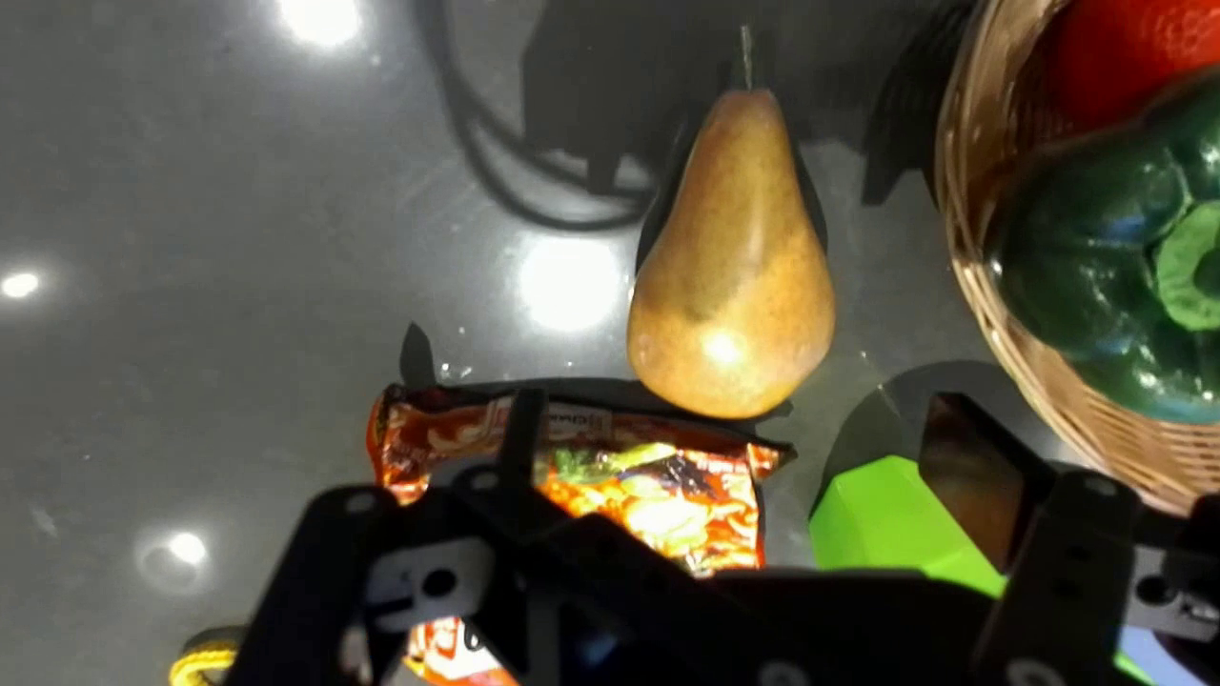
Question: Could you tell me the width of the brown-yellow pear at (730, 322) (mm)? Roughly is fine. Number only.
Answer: 59

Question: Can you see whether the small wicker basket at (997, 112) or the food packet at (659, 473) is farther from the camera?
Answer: food packet

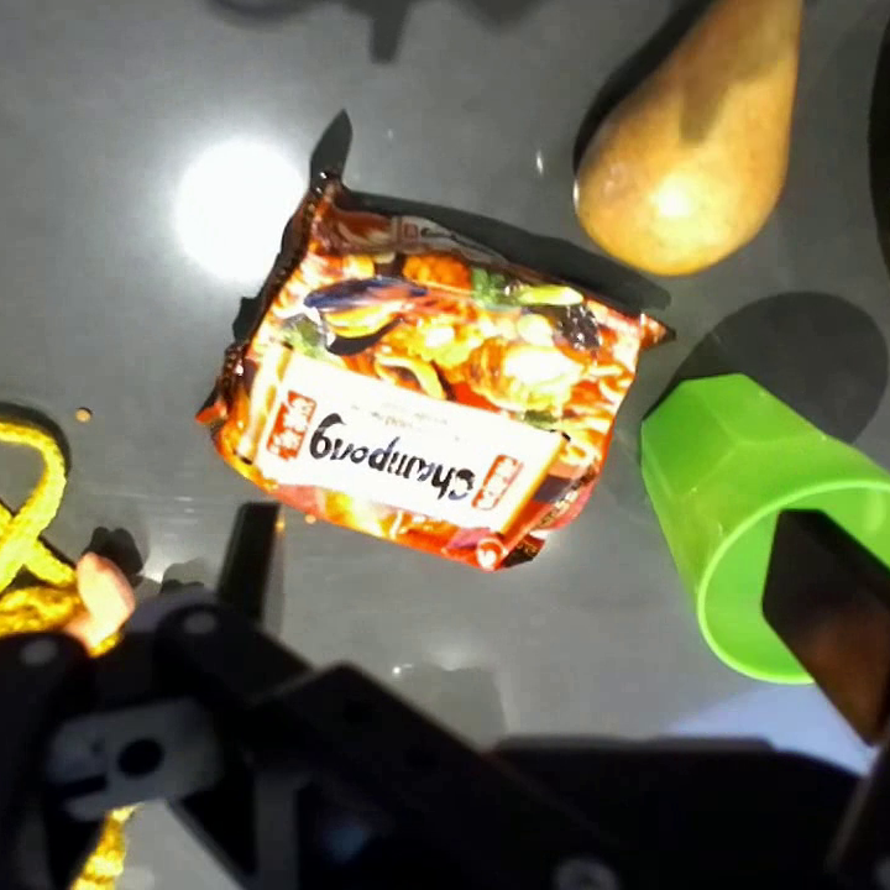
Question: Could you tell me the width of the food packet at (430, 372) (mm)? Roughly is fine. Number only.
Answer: 155

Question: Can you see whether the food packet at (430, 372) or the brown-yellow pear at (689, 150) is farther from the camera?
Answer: food packet

